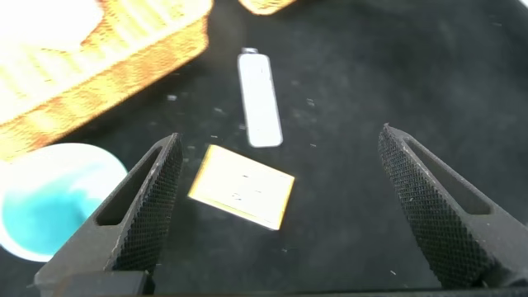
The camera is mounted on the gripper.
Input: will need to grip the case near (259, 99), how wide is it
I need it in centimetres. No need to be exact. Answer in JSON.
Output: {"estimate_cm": 4}
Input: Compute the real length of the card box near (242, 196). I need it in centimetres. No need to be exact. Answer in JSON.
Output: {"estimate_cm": 10}
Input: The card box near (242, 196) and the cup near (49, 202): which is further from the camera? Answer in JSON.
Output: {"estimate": "card box"}
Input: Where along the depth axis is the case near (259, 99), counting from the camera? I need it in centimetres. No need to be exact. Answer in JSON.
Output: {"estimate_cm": 33}
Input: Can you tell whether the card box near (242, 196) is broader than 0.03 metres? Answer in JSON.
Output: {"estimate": true}
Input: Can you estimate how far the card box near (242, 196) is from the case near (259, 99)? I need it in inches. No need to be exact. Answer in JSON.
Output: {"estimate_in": 5}
